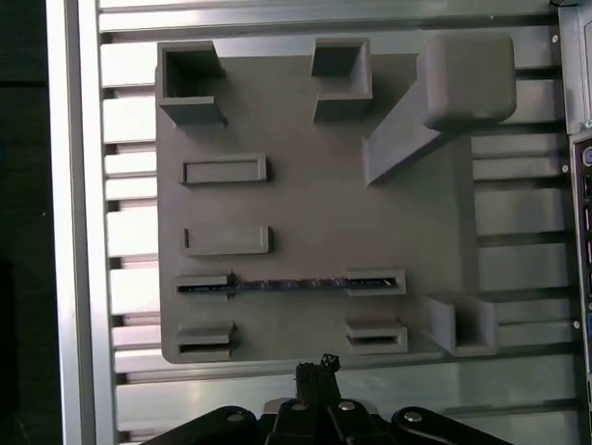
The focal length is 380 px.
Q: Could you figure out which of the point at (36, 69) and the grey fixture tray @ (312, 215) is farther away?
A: The point at (36, 69).
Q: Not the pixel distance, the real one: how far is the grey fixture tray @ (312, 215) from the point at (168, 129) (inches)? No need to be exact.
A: 5 inches.
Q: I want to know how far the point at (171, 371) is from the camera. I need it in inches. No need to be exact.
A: 10 inches.
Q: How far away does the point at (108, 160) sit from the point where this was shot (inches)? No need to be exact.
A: 10 inches.
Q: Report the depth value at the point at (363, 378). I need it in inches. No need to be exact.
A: 10 inches.
